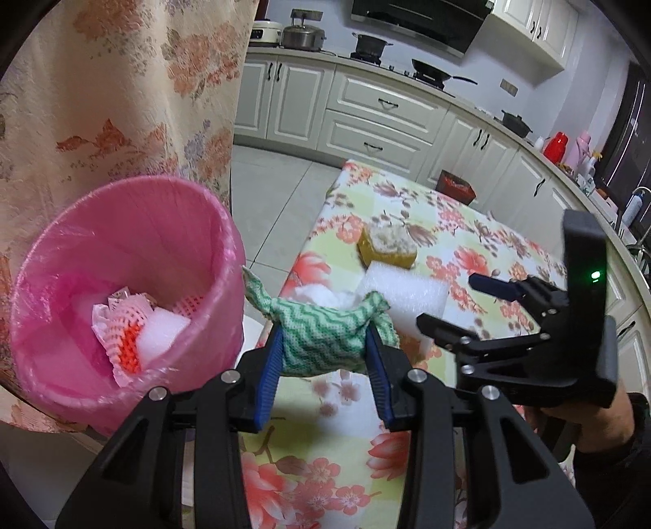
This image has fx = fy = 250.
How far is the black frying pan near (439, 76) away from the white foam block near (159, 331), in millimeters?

1939 millimetres

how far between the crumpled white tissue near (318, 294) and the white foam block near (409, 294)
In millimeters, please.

83 millimetres

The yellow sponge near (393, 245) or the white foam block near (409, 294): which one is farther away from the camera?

the yellow sponge

